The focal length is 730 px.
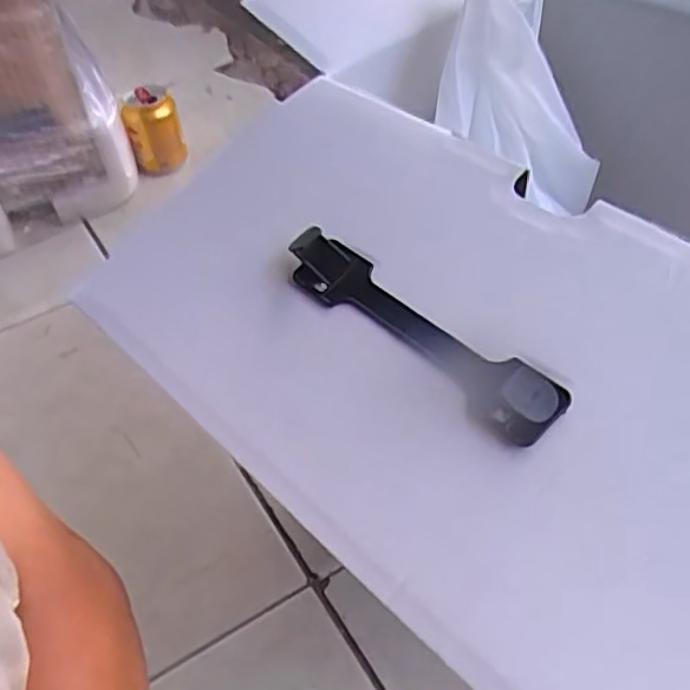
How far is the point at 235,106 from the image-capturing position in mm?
974

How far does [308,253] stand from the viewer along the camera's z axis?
0.333 m

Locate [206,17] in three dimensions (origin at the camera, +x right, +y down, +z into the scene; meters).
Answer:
(-0.222, -0.525, 1.165)

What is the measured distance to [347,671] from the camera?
47.2 cm

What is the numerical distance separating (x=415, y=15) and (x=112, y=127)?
0.450 meters

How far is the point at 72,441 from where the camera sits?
608 millimetres

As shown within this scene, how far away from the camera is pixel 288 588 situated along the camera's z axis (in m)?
0.512

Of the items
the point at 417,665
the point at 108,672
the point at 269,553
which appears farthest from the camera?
the point at 269,553

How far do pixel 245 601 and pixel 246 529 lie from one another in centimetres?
5.6

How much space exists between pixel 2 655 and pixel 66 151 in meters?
0.678

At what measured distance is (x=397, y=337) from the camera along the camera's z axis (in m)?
0.307

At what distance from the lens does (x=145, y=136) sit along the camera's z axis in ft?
2.743

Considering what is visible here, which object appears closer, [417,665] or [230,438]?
[230,438]

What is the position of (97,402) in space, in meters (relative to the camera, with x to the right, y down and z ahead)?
(-0.218, 0.050, 0.640)

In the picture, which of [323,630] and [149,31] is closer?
[323,630]

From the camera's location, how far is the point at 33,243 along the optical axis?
78.6cm

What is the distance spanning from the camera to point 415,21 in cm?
47.2

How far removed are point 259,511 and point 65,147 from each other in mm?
455

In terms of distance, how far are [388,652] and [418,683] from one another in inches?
1.08

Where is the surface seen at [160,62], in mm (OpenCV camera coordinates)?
(-278, -425, 1092)

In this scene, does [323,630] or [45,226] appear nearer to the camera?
[323,630]

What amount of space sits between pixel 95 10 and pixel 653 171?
34.85 inches

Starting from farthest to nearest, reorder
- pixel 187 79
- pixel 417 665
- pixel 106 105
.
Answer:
1. pixel 187 79
2. pixel 106 105
3. pixel 417 665
